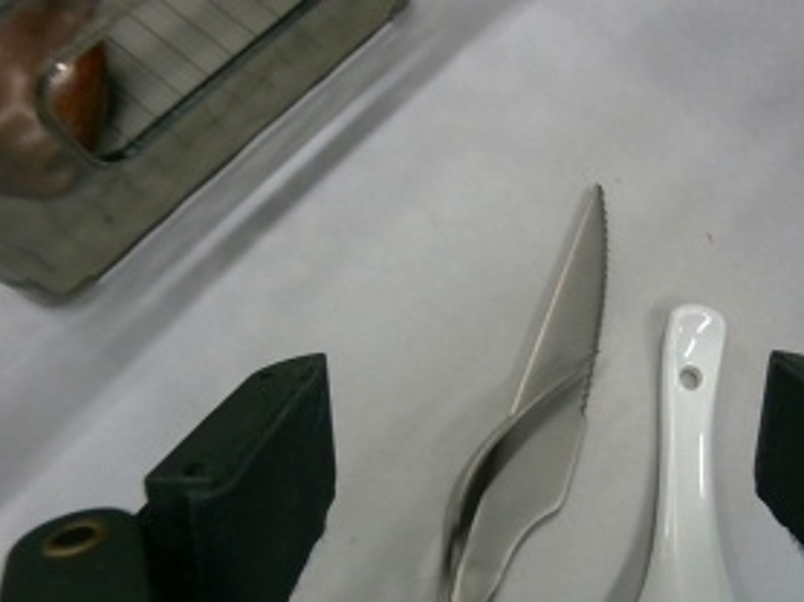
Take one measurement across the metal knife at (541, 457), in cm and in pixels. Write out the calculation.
Real size: about 2.5 cm
Edges: (490, 434), (572, 471)
Size in pixels = sqrt((572 - 490)^2 + (471 - 434)^2) = 90 px
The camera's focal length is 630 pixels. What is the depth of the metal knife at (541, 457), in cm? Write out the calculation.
Distance = focal length * real size / size in pixels = 630 * 2.5 / 90 = 17.5 cm
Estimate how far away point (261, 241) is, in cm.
18.0
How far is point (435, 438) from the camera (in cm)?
16.9
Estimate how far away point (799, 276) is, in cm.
19.5
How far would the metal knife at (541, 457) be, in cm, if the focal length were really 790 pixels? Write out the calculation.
Distance = focal length * real size / size in pixels = 790 * 2.5 / 90 = 21.9 cm
